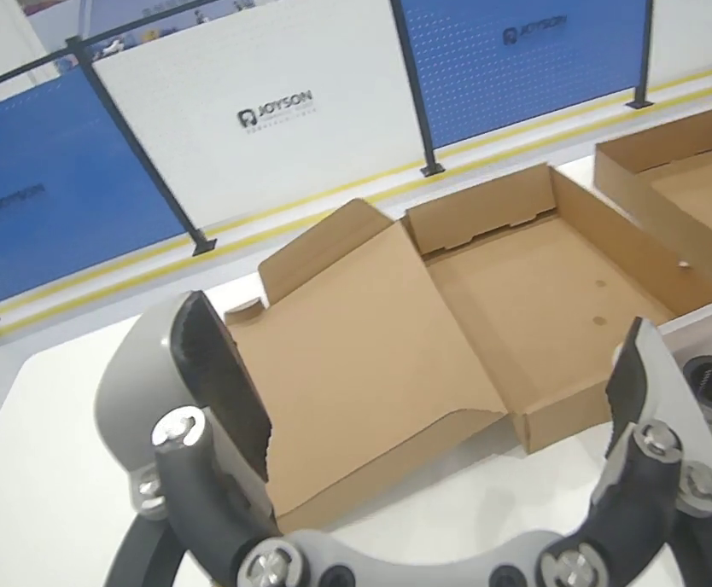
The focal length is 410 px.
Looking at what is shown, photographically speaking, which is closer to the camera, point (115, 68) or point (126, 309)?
point (115, 68)

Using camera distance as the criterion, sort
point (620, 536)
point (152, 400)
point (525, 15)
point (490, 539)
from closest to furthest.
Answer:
point (620, 536), point (152, 400), point (490, 539), point (525, 15)

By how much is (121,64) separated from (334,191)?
122.6 cm

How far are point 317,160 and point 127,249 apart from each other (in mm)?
1303

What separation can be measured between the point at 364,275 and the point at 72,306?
2.793 metres

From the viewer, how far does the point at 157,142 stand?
2345mm

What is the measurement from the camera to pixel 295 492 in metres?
0.344

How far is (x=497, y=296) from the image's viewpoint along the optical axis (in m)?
0.457

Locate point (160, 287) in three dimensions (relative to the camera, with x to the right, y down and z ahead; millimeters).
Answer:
(-1106, -31, 2505)

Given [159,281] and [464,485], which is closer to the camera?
[464,485]

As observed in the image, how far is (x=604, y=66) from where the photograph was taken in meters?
2.298

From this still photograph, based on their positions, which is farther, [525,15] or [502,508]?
[525,15]

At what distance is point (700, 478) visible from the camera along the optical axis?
0.226 feet

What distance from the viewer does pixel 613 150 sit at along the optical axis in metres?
0.527

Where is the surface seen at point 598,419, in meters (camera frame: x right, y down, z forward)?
(0.200, 0.105, 0.311)

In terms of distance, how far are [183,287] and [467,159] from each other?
1.849 meters

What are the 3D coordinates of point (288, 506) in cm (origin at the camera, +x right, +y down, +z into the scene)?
(-5.5, 17.3, 34.0)

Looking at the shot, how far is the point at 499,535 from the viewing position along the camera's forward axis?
286 mm

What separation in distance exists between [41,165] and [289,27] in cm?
150.1

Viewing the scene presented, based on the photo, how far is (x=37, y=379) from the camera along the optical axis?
621mm

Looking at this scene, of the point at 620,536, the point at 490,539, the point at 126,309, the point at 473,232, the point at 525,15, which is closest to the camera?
the point at 620,536

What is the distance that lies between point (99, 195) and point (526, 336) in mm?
2701

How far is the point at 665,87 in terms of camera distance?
239.0 centimetres
